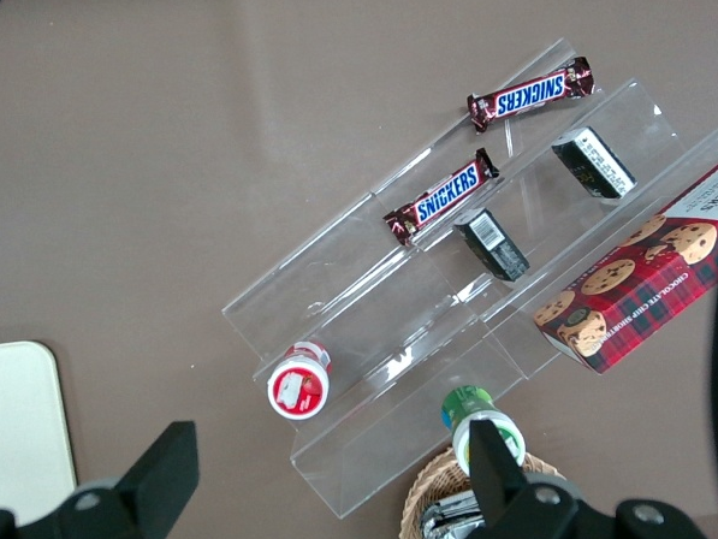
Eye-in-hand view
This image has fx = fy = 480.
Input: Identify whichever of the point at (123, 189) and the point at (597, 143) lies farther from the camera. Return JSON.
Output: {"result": "point at (123, 189)"}
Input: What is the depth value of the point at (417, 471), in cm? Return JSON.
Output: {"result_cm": 61.3}
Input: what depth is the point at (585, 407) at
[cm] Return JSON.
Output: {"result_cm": 60.3}
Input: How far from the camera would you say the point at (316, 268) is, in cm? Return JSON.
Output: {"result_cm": 58.6}
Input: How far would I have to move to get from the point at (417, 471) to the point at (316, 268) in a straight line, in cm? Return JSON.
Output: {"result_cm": 28.8}
